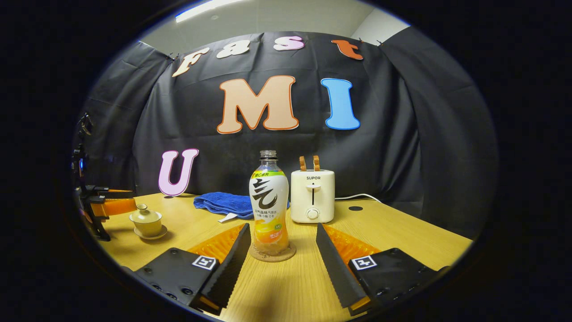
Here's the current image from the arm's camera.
Work out which of pixel (321, 242) and pixel (378, 131) is closer to the camera.
[A] pixel (378, 131) [B] pixel (321, 242)
B
Pixel (167, 166) is it farther from camera than pixel (237, 80)?
[A] Yes [B] No
A
As seen in the photo, which lies farther from the camera: pixel (173, 178) or pixel (291, 69)?
[A] pixel (173, 178) [B] pixel (291, 69)
A
I'm wondering how far pixel (378, 131) is from pixel (237, 80).
[A] 17.5 centimeters [B] 36.3 centimeters [C] 75.3 centimeters [D] 8.5 centimeters
C
How far back from the lens is pixel (174, 190)?
[A] 59.7 centimeters [B] 32.6 centimeters
A
